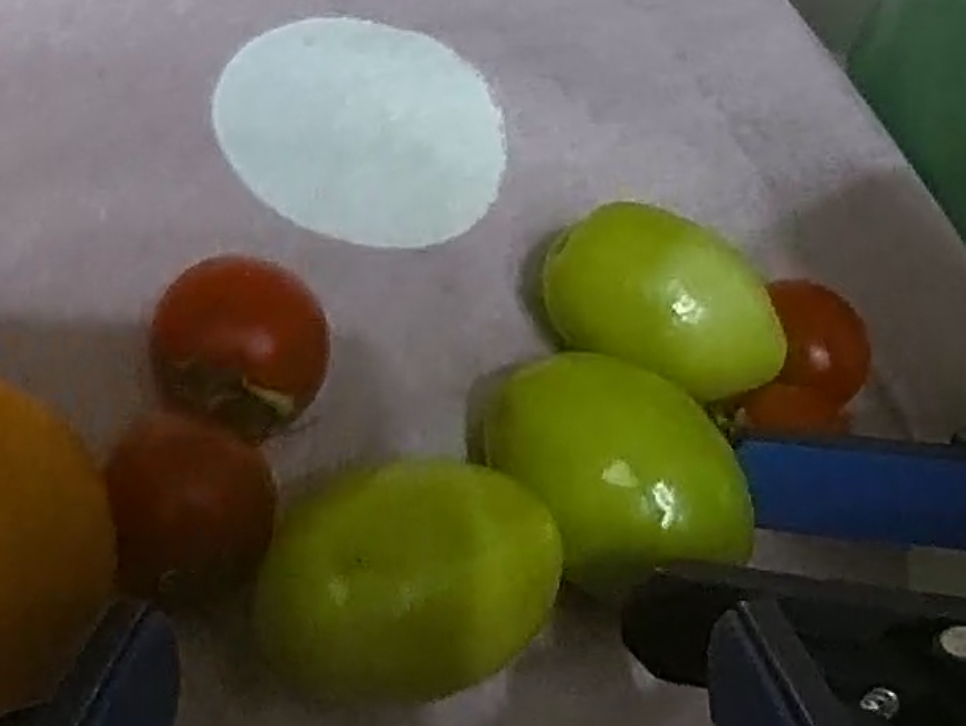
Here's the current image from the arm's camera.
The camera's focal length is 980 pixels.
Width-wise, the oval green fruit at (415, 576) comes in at 43 mm.
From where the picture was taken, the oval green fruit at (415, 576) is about 126 mm away.
